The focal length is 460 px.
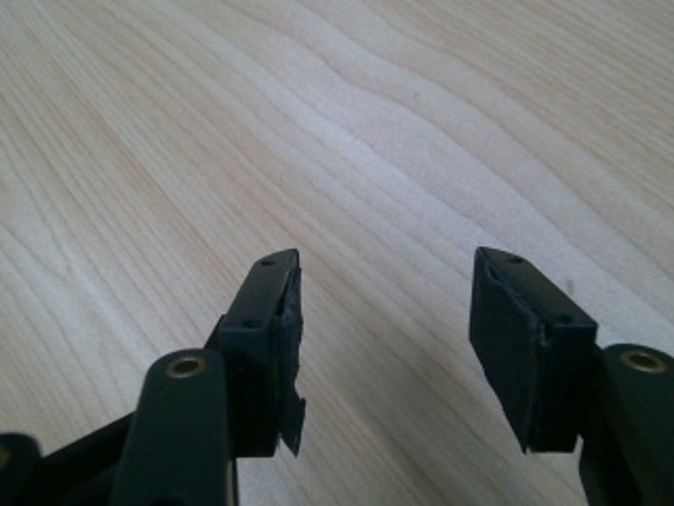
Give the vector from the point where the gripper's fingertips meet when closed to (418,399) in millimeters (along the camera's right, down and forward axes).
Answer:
(9, 32, 7)

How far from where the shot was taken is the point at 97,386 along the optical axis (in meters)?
0.13

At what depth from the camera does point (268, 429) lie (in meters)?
0.07

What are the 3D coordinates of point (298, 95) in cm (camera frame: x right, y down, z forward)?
(-1.3, -5.3, 15.3)

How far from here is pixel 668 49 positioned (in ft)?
0.48

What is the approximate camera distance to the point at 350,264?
5.22 inches

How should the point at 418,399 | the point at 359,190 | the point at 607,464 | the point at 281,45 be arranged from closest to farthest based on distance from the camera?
1. the point at 607,464
2. the point at 418,399
3. the point at 359,190
4. the point at 281,45

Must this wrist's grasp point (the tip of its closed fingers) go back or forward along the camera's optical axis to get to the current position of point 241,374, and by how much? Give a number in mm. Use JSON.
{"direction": "back", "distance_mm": 41}

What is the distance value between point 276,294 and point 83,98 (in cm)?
12.7

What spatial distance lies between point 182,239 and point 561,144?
120 millimetres

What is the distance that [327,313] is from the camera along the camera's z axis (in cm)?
12.9

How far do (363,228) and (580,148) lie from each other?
72 millimetres

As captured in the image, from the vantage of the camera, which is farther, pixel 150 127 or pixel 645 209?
pixel 150 127

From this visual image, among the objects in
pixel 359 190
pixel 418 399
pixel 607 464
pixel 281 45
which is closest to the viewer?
pixel 607 464

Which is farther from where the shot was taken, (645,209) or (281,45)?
(281,45)

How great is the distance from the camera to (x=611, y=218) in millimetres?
131

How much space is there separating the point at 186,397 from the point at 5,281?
11.3 centimetres

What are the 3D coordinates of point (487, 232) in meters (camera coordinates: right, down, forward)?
(0.044, -0.006, 0.132)

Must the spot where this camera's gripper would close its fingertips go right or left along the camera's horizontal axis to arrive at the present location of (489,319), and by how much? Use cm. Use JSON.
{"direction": "right", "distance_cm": 1.8}

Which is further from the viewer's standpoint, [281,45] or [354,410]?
[281,45]

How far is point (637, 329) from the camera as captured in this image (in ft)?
0.39

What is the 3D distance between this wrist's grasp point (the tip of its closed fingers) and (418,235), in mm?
27

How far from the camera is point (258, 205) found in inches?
5.57

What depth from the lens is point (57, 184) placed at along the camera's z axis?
0.15m

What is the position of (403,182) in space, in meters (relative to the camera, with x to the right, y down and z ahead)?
(0.020, -0.022, 0.140)

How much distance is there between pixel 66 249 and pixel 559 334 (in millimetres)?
138

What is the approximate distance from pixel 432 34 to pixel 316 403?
127mm
